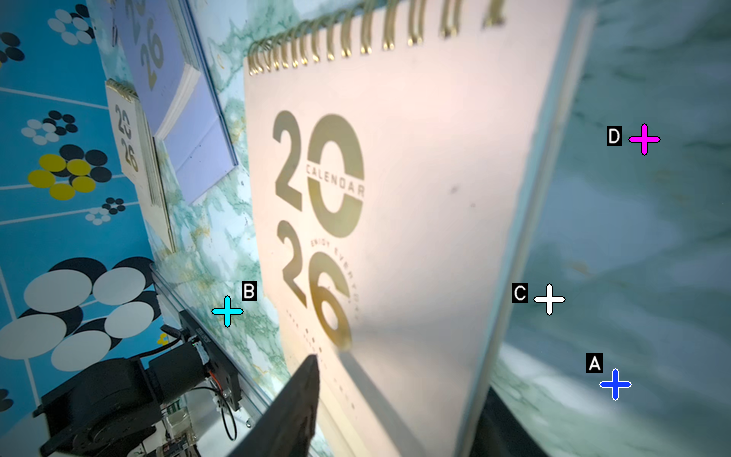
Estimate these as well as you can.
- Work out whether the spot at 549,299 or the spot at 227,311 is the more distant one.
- the spot at 227,311
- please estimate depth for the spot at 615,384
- 84 mm
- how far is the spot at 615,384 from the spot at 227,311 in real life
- 339 mm
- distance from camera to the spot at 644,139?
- 69 mm
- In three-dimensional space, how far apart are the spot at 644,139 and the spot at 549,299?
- 52 mm
